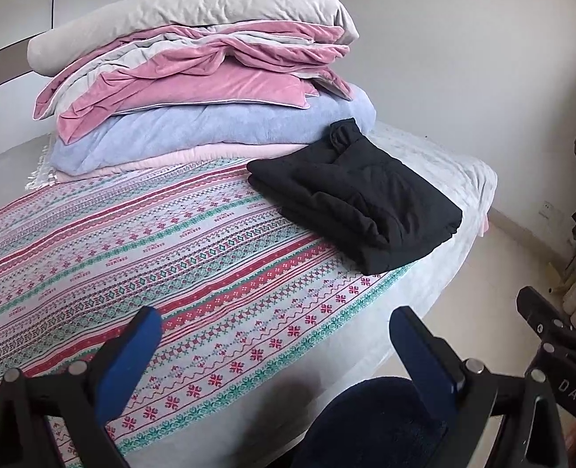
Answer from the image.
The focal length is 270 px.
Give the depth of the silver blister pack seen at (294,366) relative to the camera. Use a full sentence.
I can't see the silver blister pack here.
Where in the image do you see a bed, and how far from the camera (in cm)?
(117,264), 35 cm
